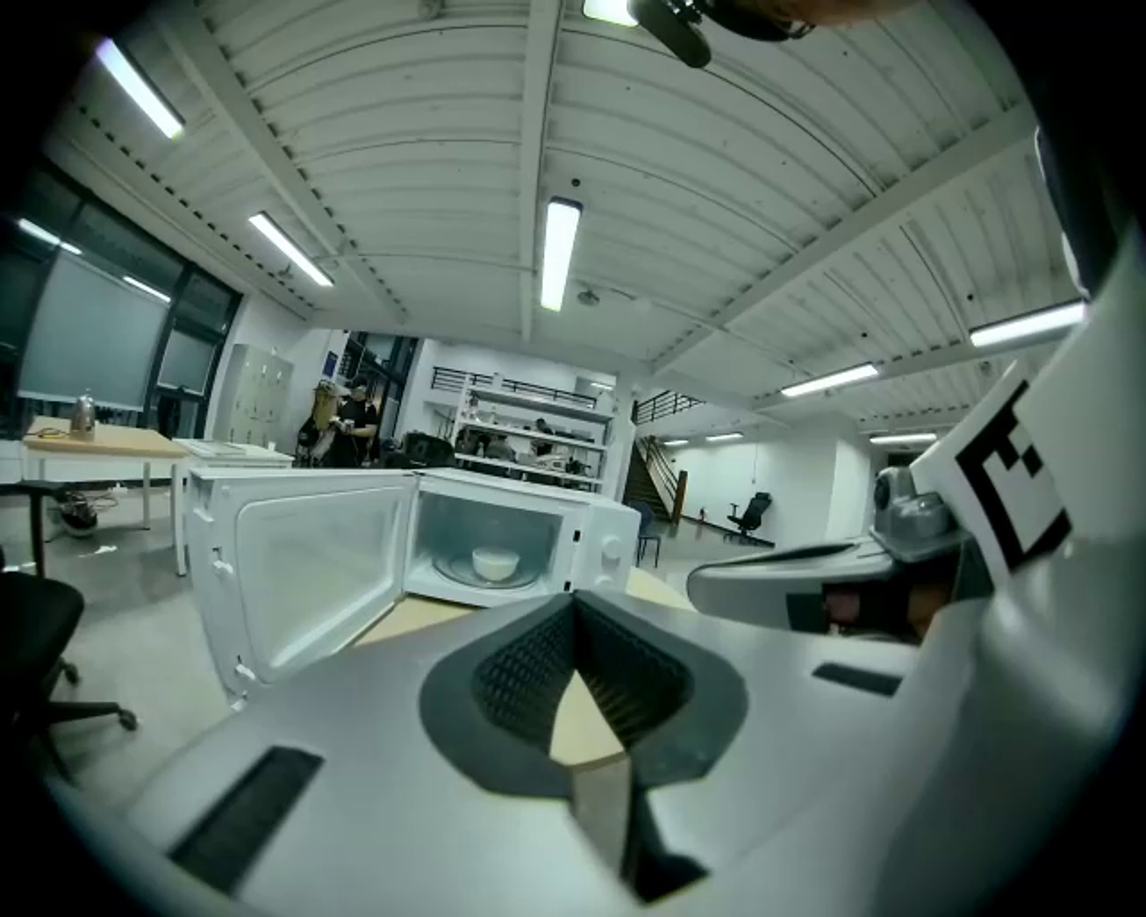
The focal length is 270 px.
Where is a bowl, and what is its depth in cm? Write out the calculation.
Pixel: (495, 566)
Edges: (474, 562), (517, 567)
Apparent size = sqrt((517 - 474)**2 + (567 - 562)**2) = 43 px
Actual size ~ 8.9 cm
Depth = focal length * actual size / apparent size = 270 * 8.9 / 43 = 55.9 cm
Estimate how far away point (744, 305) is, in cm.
204.2
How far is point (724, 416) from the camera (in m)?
5.005
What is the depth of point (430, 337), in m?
3.519
